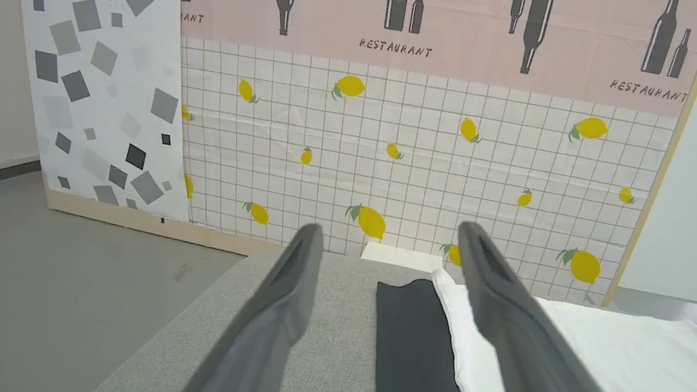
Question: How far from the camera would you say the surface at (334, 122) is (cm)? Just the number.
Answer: 96.1

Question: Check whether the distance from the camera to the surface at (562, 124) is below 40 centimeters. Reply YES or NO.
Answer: NO

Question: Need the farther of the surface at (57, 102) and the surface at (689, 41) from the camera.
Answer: surface at (57, 102)

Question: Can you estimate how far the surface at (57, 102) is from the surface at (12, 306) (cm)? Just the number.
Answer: 62.3

